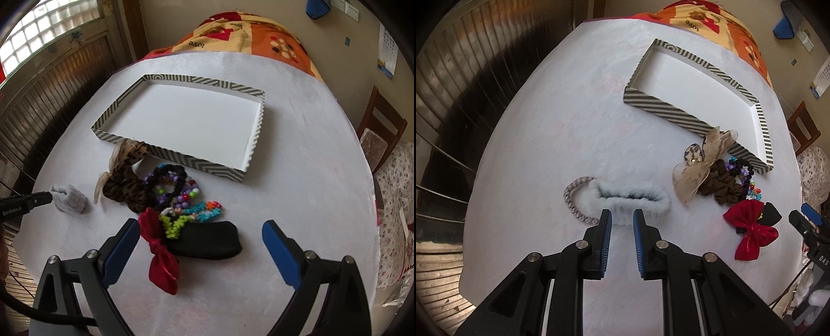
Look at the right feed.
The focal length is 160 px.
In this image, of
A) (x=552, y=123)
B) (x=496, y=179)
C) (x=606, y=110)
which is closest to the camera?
(x=496, y=179)

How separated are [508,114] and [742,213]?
0.39 metres

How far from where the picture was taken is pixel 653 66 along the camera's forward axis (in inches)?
11.10

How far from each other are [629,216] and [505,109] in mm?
254

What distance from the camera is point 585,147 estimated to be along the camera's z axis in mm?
201

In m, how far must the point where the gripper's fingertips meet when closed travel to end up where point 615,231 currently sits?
0.06

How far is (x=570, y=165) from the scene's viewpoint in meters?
0.19

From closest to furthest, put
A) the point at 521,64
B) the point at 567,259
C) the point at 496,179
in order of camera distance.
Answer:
1. the point at 567,259
2. the point at 496,179
3. the point at 521,64

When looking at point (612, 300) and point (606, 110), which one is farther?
point (606, 110)

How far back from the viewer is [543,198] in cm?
17.2

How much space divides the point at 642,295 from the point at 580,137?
8.73 inches

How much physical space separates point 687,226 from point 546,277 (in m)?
0.18

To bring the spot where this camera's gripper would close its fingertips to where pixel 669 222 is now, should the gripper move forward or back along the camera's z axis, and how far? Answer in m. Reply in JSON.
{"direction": "forward", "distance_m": 0.059}

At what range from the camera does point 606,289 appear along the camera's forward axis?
0.15 m

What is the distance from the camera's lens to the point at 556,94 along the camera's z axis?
0.22 metres

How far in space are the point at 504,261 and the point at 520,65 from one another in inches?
17.61

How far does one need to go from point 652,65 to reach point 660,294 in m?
0.41

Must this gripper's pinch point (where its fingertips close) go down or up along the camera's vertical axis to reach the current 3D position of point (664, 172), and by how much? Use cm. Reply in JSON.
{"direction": "up", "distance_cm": 3.6}

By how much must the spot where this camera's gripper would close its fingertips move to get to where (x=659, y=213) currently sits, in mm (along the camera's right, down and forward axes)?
(35, 4, 16)

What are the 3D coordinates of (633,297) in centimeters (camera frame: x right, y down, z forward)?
(1.3, 15.3, 15.2)

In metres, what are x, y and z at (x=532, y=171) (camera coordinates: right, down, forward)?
(-0.115, -0.002, 0.179)

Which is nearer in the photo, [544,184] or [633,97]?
[544,184]

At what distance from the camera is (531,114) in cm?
20.3

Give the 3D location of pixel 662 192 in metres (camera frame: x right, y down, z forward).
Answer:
(0.038, 0.019, 0.150)

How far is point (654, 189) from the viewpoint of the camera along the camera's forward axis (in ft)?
0.49

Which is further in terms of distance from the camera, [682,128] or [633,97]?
[682,128]

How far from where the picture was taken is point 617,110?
230mm
